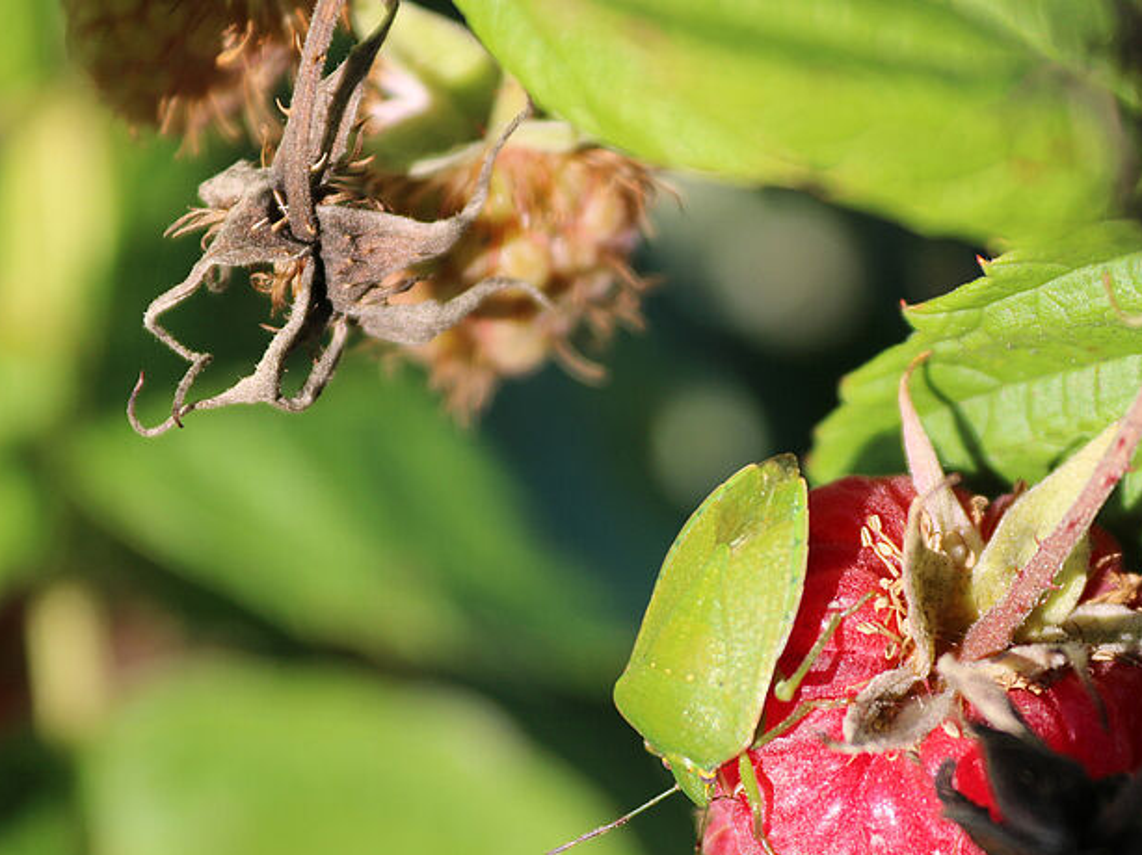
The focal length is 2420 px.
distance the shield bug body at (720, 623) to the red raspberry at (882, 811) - 12 mm
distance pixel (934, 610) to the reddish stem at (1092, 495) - 8 mm
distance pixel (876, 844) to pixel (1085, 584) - 13 mm
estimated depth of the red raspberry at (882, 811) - 93 mm
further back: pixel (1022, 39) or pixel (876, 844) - Pixel (876, 844)
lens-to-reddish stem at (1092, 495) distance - 86 mm
